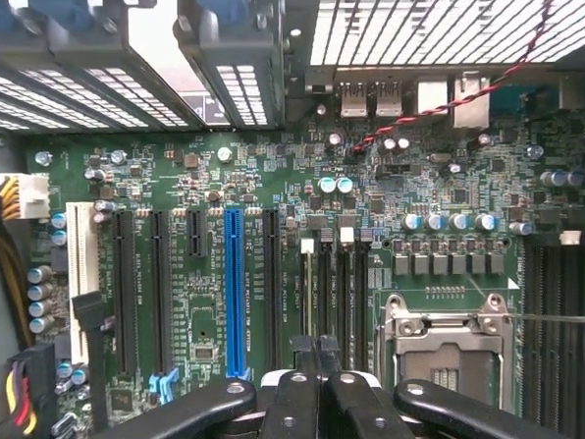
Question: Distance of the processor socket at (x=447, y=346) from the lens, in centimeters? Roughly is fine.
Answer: 21 cm

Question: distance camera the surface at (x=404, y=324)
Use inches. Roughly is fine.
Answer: 8 in

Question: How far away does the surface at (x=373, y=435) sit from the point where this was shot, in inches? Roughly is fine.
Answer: 3 in

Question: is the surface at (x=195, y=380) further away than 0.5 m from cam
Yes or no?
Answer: No

